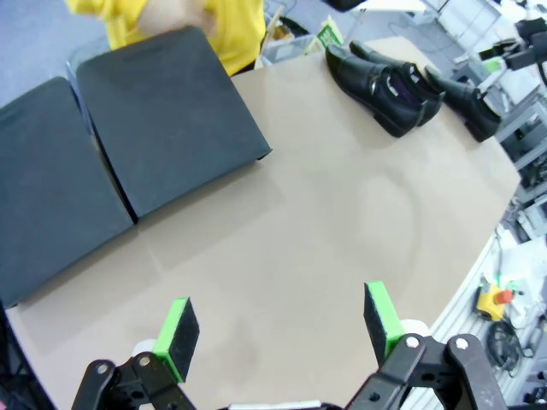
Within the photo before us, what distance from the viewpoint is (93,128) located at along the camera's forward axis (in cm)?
36.0

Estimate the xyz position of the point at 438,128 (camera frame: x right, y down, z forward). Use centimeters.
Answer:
(41.5, -20.5, 69.5)

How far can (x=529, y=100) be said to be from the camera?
5.174 ft

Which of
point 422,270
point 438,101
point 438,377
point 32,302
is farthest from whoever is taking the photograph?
point 438,101

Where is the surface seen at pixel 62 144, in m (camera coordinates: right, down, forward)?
(-0.274, -0.083, 0.329)

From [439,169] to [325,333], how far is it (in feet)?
1.49

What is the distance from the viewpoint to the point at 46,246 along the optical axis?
0.30m

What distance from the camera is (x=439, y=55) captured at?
2.63 m

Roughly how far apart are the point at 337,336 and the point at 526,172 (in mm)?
3104

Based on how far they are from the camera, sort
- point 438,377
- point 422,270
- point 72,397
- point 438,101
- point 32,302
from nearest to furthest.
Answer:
point 438,377 < point 72,397 < point 32,302 < point 422,270 < point 438,101

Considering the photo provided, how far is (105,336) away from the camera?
34.4 centimetres

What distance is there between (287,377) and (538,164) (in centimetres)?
318.0

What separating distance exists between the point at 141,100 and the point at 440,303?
0.60 meters

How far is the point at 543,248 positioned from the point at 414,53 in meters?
0.69

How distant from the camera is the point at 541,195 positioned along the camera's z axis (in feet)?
7.03

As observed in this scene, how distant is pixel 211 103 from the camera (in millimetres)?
426

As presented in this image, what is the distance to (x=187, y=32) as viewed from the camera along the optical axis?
1.406 feet

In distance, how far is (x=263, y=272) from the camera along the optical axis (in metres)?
0.44

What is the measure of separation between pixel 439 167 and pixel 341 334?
44.2 cm

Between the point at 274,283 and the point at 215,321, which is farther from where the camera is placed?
the point at 274,283

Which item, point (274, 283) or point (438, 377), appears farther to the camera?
point (274, 283)

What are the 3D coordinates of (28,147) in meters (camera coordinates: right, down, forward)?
(-0.321, -0.081, 0.308)

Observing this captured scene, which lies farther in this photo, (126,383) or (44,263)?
(44,263)
